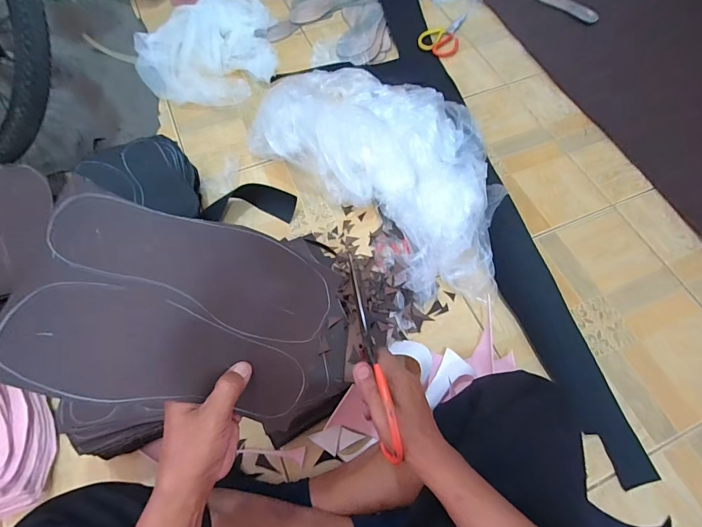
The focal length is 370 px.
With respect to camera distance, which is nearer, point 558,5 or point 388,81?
point 388,81

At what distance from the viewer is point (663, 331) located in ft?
2.15

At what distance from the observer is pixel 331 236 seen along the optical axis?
0.74 meters

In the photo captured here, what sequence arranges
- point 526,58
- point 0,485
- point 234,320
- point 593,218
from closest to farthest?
point 234,320, point 0,485, point 593,218, point 526,58

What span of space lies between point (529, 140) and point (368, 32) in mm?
515

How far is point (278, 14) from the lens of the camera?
1.05 metres

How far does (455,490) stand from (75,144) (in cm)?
96.4

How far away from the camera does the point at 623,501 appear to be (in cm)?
54.3

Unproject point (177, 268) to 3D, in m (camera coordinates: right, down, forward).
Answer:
(-0.164, 0.005, 0.347)

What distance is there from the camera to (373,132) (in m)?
0.70

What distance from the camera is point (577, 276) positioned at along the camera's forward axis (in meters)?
0.71

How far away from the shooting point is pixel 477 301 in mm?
664

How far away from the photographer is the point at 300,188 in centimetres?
79.7

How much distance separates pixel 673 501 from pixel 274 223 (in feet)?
2.59

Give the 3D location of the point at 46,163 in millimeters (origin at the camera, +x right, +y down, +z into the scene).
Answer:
(-648, -211, 785)

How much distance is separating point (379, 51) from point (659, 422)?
99.5 cm

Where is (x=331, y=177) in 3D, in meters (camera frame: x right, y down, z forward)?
(-0.041, -0.174, 0.757)

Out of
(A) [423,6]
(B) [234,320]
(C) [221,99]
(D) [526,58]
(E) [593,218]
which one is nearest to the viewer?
(B) [234,320]

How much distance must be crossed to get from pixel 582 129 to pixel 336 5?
75.3cm

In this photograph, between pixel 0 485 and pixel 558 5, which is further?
pixel 558 5

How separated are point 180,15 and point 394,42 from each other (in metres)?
0.55

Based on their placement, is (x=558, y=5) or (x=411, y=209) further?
(x=558, y=5)

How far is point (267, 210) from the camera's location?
74.9 cm
